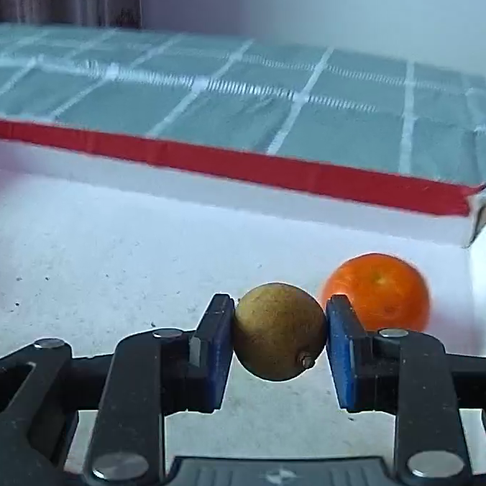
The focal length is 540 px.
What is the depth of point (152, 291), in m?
0.24
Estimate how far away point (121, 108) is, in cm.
42.3
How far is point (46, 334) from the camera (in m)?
0.21
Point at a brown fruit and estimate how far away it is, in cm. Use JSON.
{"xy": [280, 341], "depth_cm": 12.1}
